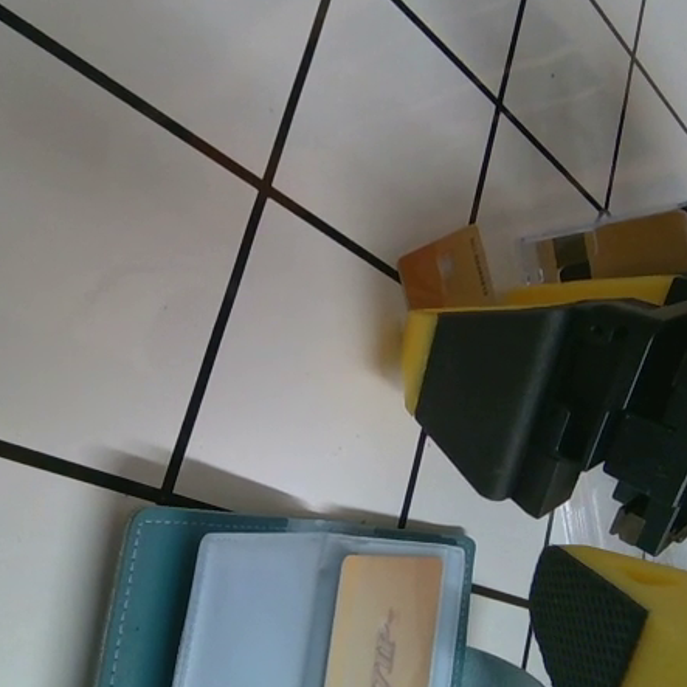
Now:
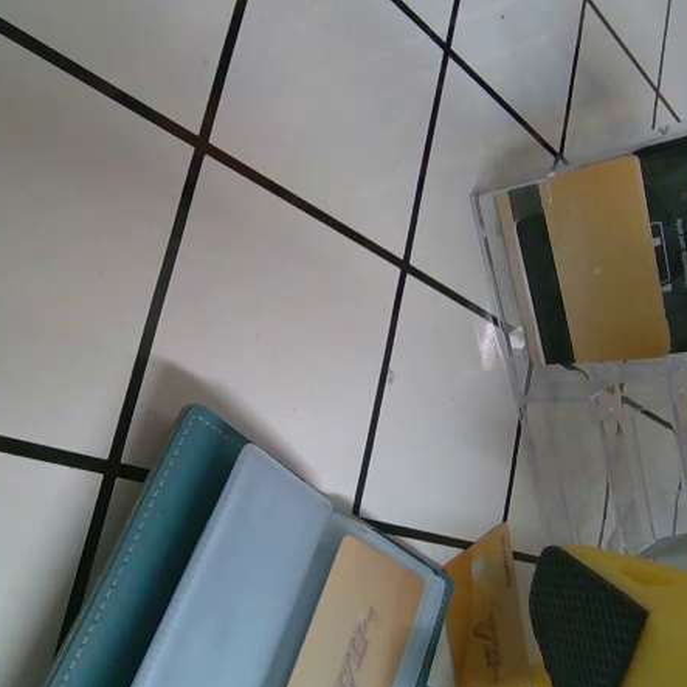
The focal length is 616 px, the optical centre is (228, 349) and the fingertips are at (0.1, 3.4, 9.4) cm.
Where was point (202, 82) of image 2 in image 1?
[268, 129]
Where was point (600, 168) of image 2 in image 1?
[649, 221]
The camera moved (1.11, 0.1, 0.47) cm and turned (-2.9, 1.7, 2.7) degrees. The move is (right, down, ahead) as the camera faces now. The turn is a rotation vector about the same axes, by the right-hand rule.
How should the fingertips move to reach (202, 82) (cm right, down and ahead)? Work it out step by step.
Same point in image 1: (268, 129)
Lens distortion: small
Without the rotation = (268, 129) rotated by (2.9, -1.7, -2.7) degrees = (239, 92)
Parallax in x = 239 - 202 = 37 px
Pixels from centre = 239 - 228 = 11 px
Depth = (focal length * move right - pixels from centre * move ahead) / parallax = (616 * 1.11 - 11 * 0.47) / 37 = (683.76 - 5.17) / 37 = 678.59 / 37 = 18.3 cm
Right of the camera = (x - centre x) * depth / focal length = (202 - 228) * 18.3 / 616 = -0.8 cm
Down from the camera = (y - centre y) * depth / focal length = (82 - 349) * 18.3 / 616 = -7.9 cm
From the fingertips = (right, down, depth) - fingertips = (-0.8, -7.9, 18.3) - (0.1, 3.4, 9.4) = (-0.9, -11.3, 8.9) cm
Is that point where the fingertips would close? no
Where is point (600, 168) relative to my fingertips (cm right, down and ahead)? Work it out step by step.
Same point in image 1: (649, 221)
Lens distortion: small
Without the rotation = (649, 221) rotated by (2.9, -1.7, -2.7) degrees = (621, 172)
Parallax in x = 621 - 600 = 21 px
Pixels from centre = 621 - 228 = 393 px
Depth = (focal length * move right - pixels from centre * move ahead) / parallax = (616 * 1.11 - 393 * 0.47) / 21 = (683.76 - 184.71) / 21 = 499.05 / 21 = 23.8 cm
Right of the camera ~ 14.6 cm
Down from the camera ~ -7.1 cm
From the fingertips = (right, down, depth) - fingertips = (14.6, -7.1, 23.8) - (0.1, 3.4, 9.4) = (14.5, -10.5, 14.4) cm
Is that point where the fingertips would close? no
